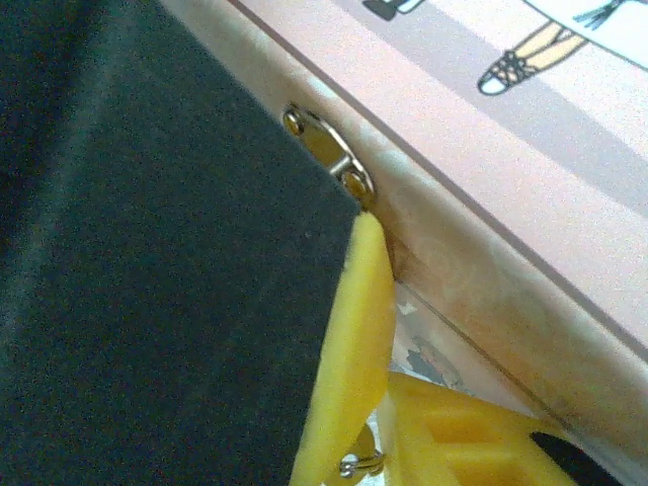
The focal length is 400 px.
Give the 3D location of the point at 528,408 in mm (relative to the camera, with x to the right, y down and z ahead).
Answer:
(37, 30, 71)

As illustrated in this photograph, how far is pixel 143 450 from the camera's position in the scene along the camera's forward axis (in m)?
0.034

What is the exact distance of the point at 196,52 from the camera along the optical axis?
1.40 inches

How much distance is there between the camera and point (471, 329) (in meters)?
0.068

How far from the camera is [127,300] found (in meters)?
0.032

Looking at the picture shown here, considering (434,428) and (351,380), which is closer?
(351,380)

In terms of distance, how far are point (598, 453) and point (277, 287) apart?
0.060 meters

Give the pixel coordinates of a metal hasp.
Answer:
(330,152)

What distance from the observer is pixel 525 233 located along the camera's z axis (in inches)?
1.89

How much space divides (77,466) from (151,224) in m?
0.020

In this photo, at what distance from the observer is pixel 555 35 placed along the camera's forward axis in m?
0.050

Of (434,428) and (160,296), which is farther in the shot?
(434,428)

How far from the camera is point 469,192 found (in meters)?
0.050

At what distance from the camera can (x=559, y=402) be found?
0.062 m

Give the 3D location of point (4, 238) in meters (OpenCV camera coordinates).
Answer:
(-0.025, 0.000, 0.030)

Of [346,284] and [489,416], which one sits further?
[489,416]

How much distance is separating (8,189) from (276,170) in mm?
23
